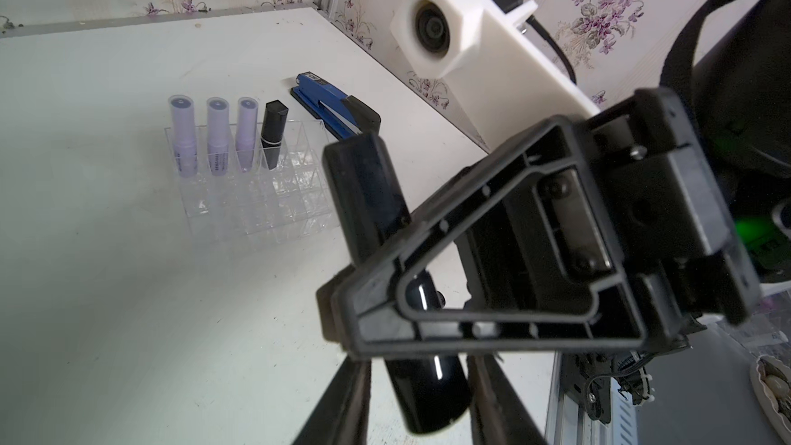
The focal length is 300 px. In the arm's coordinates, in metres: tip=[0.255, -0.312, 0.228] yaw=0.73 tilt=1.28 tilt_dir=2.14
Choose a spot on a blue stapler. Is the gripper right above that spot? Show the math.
Blue stapler: pixel (349, 118)
Spot straight below the gripper: (421, 357)
Gap right in the picture: about -0.022 m
Gap up in the picture: about 0.340 m
Picture right, in the arm's axes = (cos(yaw), sin(yaw)) = (cos(0.73), sin(0.73)) = (0.745, 0.667)
Picture up, in the arm's axes = (-sin(yaw), cos(yaw)) = (-0.667, 0.745)
Move = gap right * picture right + gap up * picture up = -0.022 * (0.745, 0.667) + 0.340 * (-0.667, 0.745) = (-0.243, 0.239) m
Goal = tip + move = (0.255, -0.312) + (-0.243, 0.239) = (0.012, -0.073) m
Length of the move = sqrt((-0.243)^2 + 0.239^2) = 0.341 m
Lined up (within 0.02 m)? 0.341 >= 0.02, so no
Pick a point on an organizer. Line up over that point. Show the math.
Organizer: pixel (256, 199)
Spot straight below the gripper: (421, 357)
Gap right in the picture: about -0.092 m
Gap up in the picture: about 0.194 m
Picture right, in the arm's axes = (cos(yaw), sin(yaw)) = (cos(0.73), sin(0.73)) = (0.745, 0.667)
Picture up, in the arm's axes = (-sin(yaw), cos(yaw)) = (-0.667, 0.745)
Move = gap right * picture right + gap up * picture up = -0.092 * (0.745, 0.667) + 0.194 * (-0.667, 0.745) = (-0.198, 0.083) m
Goal = tip + move = (0.255, -0.312) + (-0.198, 0.083) = (0.057, -0.229) m
Length of the move = sqrt((-0.198)^2 + 0.083^2) = 0.215 m
Lined up before moving (within 0.02 m)? 0.215 >= 0.02, so no
